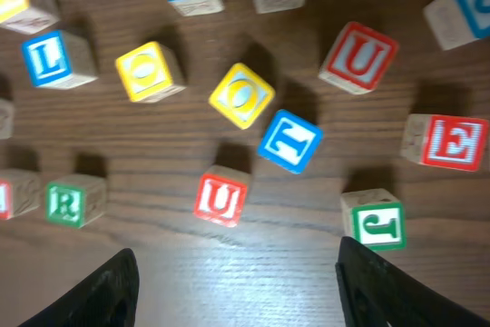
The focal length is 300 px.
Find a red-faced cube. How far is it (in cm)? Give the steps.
Pixel: (362, 54)
Opposite edges: (333, 46), (384, 73)
Apparent size = sqrt((384 - 333)^2 + (73 - 46)^2) = 58 px
Actual size ≈ 3.2 cm
Distance = focal length * actual size / apparent size = 300 * 3.2 / 58 = 16.6 cm
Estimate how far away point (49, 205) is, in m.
0.214
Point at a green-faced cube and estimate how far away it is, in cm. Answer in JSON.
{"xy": [78, 191], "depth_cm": 20.8}
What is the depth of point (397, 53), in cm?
18.7
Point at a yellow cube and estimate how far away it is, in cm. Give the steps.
Pixel: (241, 98)
Opposite edges: (226, 116), (258, 75)
Apparent size = sqrt((258 - 226)^2 + (116 - 75)^2) = 52 px
Actual size ≈ 3.1 cm
Distance = focal length * actual size / apparent size = 300 * 3.1 / 52 = 17.9 cm
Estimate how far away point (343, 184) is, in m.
0.207
